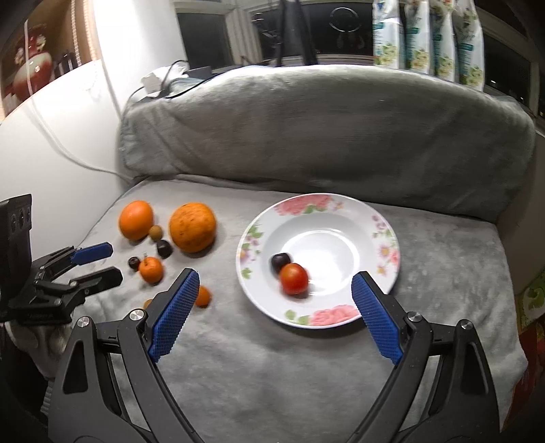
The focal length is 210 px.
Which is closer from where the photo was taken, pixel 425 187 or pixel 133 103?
pixel 425 187

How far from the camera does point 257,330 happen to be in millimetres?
189

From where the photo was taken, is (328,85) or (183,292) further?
(328,85)

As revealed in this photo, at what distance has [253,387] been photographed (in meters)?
0.142

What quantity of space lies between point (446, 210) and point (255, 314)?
0.999ft

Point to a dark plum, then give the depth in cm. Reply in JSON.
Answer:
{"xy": [280, 261], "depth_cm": 22.4}

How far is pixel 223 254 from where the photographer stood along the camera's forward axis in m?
0.272

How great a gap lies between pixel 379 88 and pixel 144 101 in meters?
0.526

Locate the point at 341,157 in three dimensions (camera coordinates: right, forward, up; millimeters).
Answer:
(92, 266, 77)

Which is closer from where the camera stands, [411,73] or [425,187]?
[411,73]

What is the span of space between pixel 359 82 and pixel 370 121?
0.051 m

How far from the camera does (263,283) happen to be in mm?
212

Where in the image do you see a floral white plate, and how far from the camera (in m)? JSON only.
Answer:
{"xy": [385, 239], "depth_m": 0.214}

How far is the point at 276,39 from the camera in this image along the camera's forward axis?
0.281 meters

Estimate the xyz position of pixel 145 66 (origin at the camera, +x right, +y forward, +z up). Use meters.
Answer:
(-0.374, 0.410, 0.434)

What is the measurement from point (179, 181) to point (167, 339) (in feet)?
1.437

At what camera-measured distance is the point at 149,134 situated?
0.403 metres

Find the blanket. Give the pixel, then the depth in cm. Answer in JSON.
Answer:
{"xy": [273, 375], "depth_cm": 15.0}

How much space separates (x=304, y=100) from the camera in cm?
23.1

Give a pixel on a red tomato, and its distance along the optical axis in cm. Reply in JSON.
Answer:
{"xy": [294, 278], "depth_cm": 19.8}

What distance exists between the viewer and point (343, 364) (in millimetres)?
147
